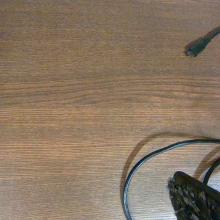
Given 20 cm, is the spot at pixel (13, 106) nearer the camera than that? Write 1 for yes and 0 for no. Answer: 0
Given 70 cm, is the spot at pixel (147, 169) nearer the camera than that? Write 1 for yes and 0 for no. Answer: 1
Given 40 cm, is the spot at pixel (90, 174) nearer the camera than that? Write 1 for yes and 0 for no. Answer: 1
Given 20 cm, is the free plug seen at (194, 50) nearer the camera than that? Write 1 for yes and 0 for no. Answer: 0
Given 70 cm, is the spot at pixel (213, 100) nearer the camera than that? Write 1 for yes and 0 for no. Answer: 1
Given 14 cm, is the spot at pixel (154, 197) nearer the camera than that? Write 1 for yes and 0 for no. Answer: 0
